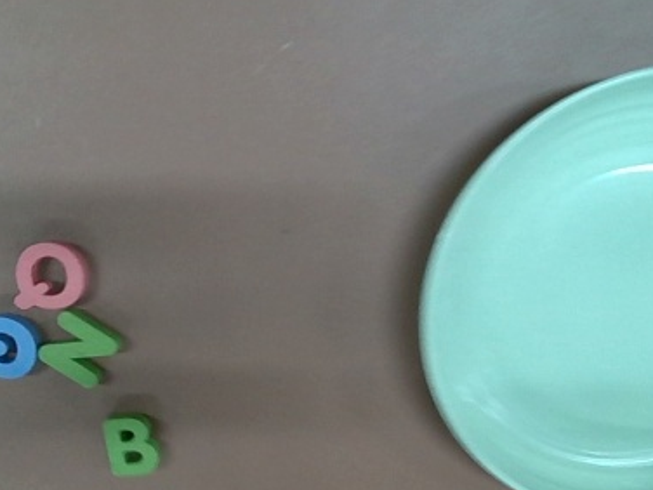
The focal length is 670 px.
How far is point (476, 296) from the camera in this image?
30.8 centimetres

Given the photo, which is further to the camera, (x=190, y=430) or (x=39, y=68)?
(x=190, y=430)

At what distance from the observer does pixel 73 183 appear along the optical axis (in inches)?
11.91

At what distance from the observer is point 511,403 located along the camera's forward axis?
0.32m

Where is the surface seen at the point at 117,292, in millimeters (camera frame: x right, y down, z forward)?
(-100, 23, 311)

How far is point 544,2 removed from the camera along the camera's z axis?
298 mm

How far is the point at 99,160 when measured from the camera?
30.1 cm

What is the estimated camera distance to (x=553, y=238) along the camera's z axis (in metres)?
0.31

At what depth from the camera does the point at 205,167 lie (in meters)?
0.30

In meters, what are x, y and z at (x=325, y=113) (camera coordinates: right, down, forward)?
(-0.001, -0.057, 0.301)

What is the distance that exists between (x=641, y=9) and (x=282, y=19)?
14.9 centimetres

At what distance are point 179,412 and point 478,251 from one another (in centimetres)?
16.1

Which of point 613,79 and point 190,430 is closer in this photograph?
point 613,79

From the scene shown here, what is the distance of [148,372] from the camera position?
0.32 m

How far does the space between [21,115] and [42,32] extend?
0.04 m

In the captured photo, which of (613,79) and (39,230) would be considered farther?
(39,230)

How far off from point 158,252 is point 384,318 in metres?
0.11

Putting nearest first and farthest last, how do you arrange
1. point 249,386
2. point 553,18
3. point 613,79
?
point 613,79 < point 553,18 < point 249,386

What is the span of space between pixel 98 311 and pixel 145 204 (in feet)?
0.19

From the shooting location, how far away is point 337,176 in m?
0.31

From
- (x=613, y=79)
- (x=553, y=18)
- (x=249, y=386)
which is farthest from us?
(x=249, y=386)

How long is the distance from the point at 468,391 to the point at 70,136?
214mm

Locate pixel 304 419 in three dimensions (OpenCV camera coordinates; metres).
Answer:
(-0.011, 0.085, 0.323)
